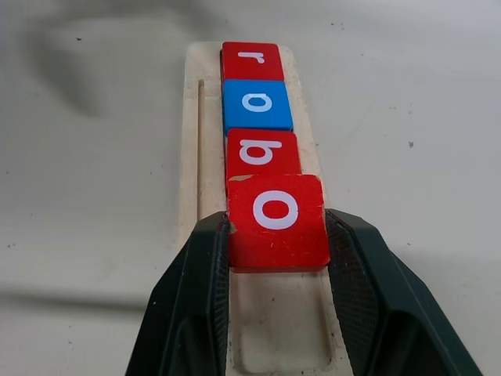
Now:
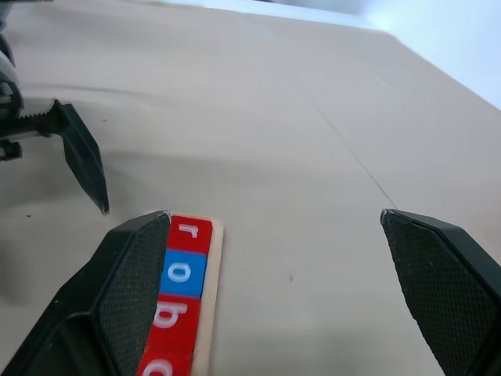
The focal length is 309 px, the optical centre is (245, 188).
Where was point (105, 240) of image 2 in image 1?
on the gripper
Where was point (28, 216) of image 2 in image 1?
[79, 39]
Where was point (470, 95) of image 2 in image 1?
out of view
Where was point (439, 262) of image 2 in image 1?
on the gripper
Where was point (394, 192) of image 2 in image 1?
out of view
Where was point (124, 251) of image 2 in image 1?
on the gripper
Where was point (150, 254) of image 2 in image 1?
on the gripper
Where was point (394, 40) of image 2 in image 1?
out of view
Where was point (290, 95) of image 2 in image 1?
out of view
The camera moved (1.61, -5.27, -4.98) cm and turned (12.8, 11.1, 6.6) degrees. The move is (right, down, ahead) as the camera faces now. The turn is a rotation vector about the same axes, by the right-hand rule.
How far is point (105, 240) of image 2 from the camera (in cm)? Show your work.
Same point in image 1: it moves with the camera, so can't triangulate
Depth by eye ≈ 7.2 cm
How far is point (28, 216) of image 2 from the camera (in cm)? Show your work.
Same point in image 1: (79, 39)
Lens distortion: small
With the camera's turn undone = (79, 39) rotated by (-12.8, -11.1, -6.6) degrees = (-5, 127)
Parallax in y = 127 - 216 = -89 px
Pixels from centre = 127 - 188 = -61 px
Depth = (focal length * move down - pixels from centre * move ahead) / parallax = (309 * (-5.27) - (-61) * (-4.98)) / (-89) = (-1628.43 - 303.78) / (-89) = -1932.21 / (-89) = 21.7 cm
